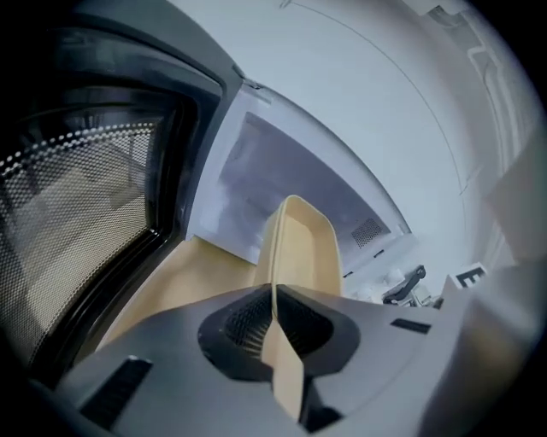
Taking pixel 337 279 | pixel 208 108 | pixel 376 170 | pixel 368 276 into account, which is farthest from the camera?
pixel 368 276

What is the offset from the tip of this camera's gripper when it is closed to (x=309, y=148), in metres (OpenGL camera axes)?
(0.032, 0.133, -0.019)

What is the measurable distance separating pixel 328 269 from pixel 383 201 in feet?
0.418

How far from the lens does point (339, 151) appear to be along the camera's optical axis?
0.126 metres

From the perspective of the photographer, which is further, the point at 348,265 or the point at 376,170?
the point at 348,265

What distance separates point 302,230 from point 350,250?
0.136m

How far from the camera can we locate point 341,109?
100 mm

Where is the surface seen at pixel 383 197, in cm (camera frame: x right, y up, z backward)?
(15.5, 3.2, -14.9)

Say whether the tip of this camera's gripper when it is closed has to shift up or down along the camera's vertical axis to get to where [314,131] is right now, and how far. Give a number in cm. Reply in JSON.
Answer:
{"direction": "up", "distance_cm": 14.8}

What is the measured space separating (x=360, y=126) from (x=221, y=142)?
0.155m

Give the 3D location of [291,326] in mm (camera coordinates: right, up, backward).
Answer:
(14, -80, -81)

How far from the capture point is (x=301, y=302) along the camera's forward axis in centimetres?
7.6

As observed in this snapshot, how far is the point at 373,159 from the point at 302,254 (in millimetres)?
158

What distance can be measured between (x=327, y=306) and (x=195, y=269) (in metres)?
0.217

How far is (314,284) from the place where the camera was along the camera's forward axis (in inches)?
6.72

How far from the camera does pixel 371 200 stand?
154 mm

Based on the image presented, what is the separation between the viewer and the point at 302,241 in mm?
196

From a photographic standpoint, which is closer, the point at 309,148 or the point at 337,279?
the point at 309,148

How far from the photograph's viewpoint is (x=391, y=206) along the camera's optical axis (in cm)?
15.5

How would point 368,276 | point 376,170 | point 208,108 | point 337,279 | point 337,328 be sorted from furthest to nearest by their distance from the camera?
point 368,276 → point 337,279 → point 376,170 → point 208,108 → point 337,328

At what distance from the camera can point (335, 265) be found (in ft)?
0.551

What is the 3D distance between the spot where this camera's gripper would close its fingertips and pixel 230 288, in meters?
0.148

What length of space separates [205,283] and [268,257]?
0.476 feet

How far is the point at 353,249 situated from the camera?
0.815 ft

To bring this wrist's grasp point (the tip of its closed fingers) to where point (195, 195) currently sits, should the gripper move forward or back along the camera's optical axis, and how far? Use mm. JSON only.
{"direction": "forward", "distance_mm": 47}

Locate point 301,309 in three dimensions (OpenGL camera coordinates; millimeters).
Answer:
(18, -59, -75)

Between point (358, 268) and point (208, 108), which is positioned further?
point (358, 268)
